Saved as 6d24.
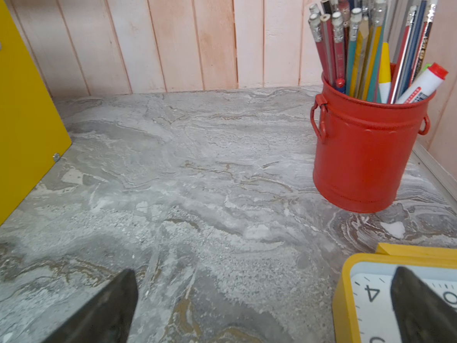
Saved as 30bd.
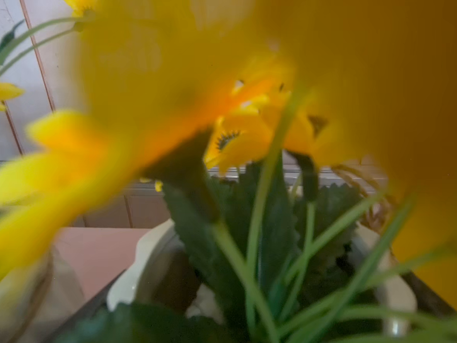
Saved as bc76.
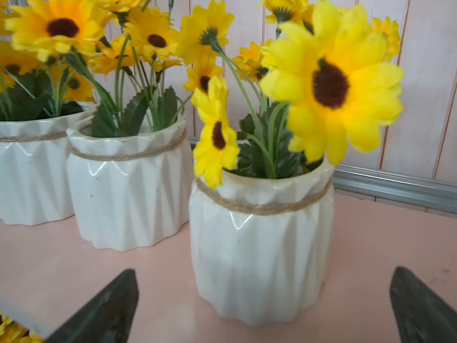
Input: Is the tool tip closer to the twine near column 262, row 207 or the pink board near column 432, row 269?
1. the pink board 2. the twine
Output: 2
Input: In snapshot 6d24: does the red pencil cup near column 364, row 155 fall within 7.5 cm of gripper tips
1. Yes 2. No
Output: 2
